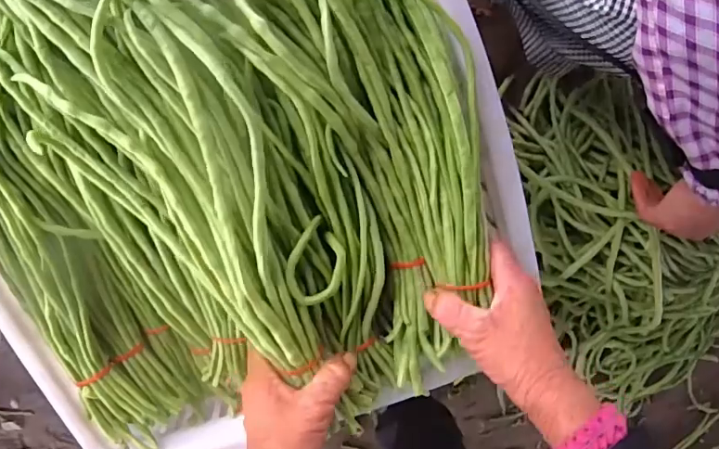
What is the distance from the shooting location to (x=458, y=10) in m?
0.364

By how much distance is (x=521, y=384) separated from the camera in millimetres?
335

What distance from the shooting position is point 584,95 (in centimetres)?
63.8

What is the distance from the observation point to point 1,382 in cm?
76.2

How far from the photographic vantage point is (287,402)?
369 millimetres

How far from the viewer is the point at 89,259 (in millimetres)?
423

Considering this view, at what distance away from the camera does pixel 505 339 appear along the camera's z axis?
0.347m

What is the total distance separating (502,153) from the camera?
403mm
